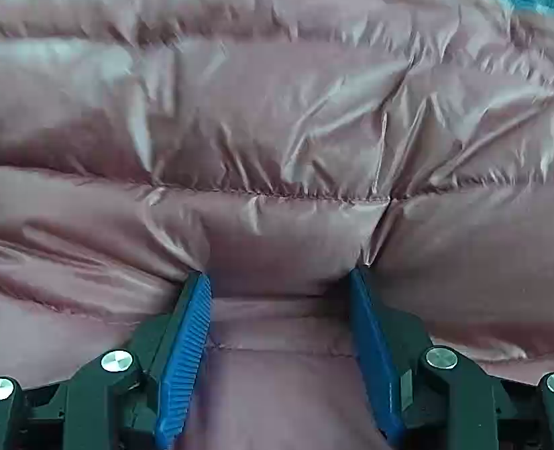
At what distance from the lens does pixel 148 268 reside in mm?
119

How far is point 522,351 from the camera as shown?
10.5 cm

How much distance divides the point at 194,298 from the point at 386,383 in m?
0.052

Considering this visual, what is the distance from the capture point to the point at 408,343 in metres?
0.085

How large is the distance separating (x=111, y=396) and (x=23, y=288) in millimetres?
70

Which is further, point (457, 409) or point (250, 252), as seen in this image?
point (250, 252)

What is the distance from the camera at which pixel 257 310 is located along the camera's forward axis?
120 millimetres

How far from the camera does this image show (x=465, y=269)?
0.111 metres

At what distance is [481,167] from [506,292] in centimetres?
3.9

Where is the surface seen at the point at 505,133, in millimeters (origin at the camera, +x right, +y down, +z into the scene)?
(75, -29, 118)

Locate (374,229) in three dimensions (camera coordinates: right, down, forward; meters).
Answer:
(0.028, 0.002, 0.119)

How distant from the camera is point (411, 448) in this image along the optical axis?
69 mm

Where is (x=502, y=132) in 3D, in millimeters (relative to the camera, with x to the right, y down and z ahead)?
(74, -29, 119)

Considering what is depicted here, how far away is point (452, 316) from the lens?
0.111 meters

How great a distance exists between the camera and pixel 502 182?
0.379 ft

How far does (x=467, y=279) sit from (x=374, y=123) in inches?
2.14

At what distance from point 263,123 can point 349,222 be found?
0.126 feet

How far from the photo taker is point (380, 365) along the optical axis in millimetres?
81

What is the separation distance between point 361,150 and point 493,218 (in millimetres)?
45

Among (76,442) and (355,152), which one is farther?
(355,152)

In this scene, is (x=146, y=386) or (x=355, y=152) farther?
(x=355, y=152)
